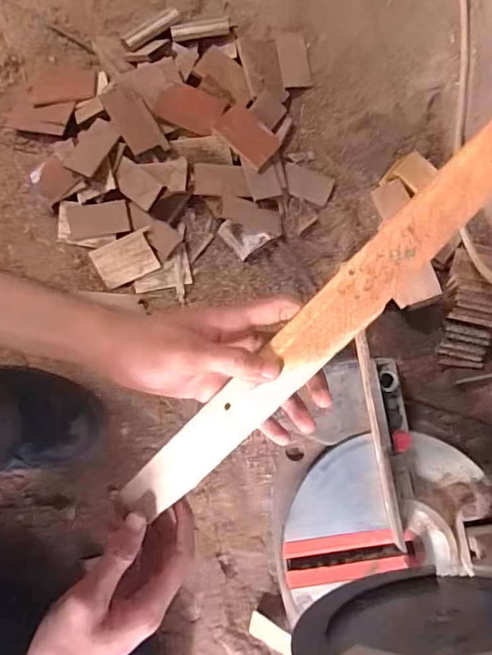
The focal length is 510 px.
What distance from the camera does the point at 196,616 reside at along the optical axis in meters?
0.556

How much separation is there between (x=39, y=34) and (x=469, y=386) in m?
0.704

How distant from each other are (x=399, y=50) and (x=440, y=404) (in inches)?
17.28

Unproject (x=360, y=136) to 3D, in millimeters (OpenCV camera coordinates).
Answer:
(146, -242, 612)

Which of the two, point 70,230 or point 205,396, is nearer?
point 205,396

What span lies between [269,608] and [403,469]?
0.202 meters

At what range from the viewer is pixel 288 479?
0.541 metres

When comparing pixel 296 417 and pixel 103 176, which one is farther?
pixel 103 176

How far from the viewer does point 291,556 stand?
51.6cm

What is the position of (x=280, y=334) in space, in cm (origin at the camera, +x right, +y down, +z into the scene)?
(2.5, 0.4, 35.0)

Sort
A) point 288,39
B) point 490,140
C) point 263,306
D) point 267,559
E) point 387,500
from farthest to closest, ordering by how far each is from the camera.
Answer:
point 288,39 → point 267,559 → point 387,500 → point 263,306 → point 490,140

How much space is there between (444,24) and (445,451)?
1.680 ft

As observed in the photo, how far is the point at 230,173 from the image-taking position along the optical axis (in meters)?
0.589

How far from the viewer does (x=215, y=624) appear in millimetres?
555

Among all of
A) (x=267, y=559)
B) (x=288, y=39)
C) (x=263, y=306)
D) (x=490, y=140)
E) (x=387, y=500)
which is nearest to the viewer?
(x=490, y=140)

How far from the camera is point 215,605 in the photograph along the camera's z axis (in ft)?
1.835

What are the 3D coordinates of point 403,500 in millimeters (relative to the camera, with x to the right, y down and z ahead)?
(156, 168, 499)

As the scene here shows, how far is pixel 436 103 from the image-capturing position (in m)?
0.592

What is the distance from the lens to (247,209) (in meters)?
0.587

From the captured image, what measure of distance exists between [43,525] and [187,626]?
0.619 ft

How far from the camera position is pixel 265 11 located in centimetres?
63.8

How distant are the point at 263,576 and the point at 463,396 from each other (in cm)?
29.1

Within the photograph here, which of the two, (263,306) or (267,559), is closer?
(263,306)
